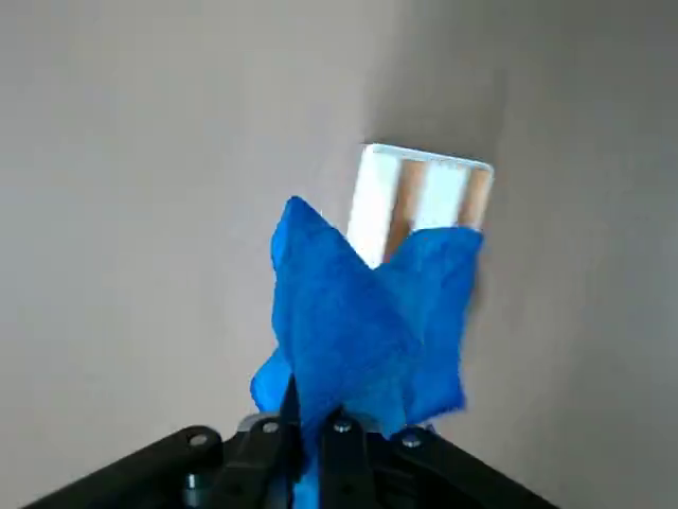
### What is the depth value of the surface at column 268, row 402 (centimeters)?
15.8 cm

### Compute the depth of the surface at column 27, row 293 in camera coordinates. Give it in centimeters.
43.5 cm

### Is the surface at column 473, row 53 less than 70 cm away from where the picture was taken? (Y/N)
Y

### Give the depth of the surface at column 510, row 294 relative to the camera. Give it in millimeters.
357 mm

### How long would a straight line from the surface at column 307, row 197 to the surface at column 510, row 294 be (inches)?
7.7 in

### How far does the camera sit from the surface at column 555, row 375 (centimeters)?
37.3 cm

